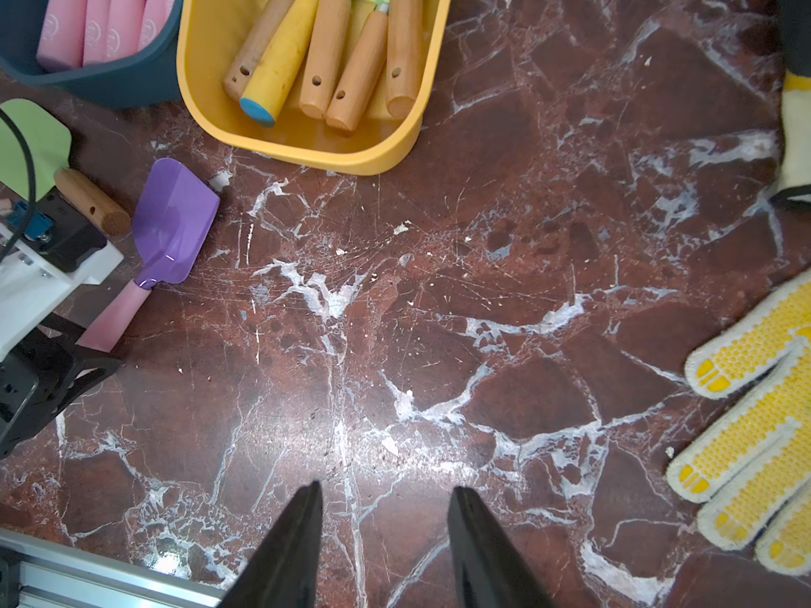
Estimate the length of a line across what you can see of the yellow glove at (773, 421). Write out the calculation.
Actual size ~ 17.4 cm
Edge pixels: (773, 292), (773, 570)
Apparent size = 570 - 292 = 278 px
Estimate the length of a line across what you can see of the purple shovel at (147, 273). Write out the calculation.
Actual size ~ 14.8 cm
Edge pixels: (122, 334), (191, 173)
Apparent size = sqrt((191 - 122)**2 + (334 - 173)**2) = 175 px
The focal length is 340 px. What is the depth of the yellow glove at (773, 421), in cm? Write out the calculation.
Depth = focal length * actual size / apparent size = 340 * 17.4 / 278 = 21.3 cm
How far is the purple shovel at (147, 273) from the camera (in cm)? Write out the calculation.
Depth = focal length * actual size / apparent size = 340 * 14.8 / 175 = 28.8 cm
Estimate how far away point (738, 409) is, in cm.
22.8
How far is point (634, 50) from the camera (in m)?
0.233
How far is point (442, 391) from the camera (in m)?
0.265
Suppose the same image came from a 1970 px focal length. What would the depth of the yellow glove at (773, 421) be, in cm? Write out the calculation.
Depth = focal length * actual size / apparent size = 1970 * 17.4 / 278 = 123.3 cm
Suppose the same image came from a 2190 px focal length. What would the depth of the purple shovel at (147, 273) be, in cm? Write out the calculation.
Depth = focal length * actual size / apparent size = 2190 * 14.8 / 175 = 185.2 cm
